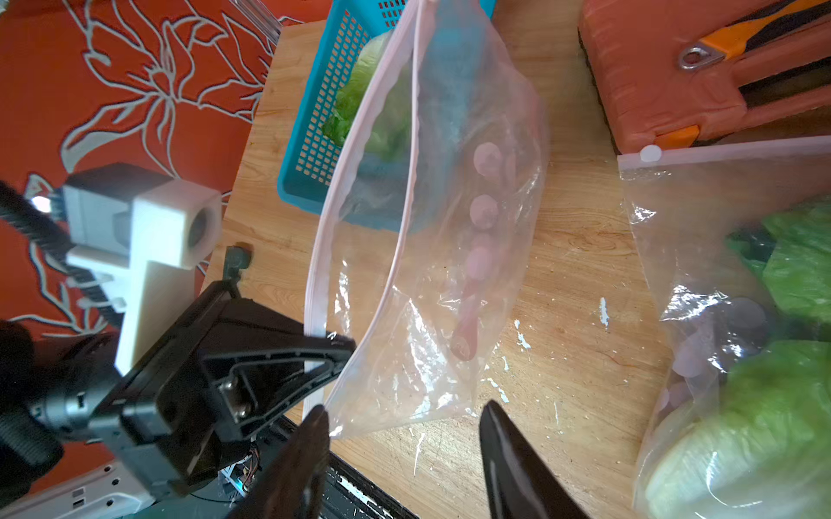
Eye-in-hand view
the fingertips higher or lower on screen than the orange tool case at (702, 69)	lower
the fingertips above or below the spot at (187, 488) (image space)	above
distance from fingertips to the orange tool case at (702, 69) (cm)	39.4
